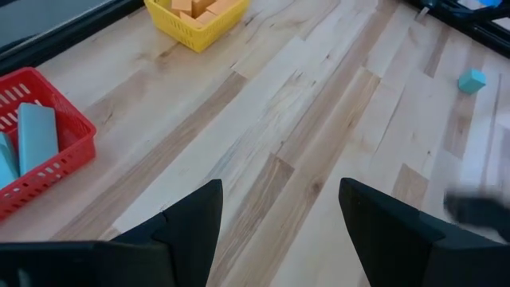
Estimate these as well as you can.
Measured sideways from the fingers, the position of the light blue block at 37,140 is 9.6 inches left.
To be level with the light blue block at 37,140, the gripper must still advance 6.3 inches.
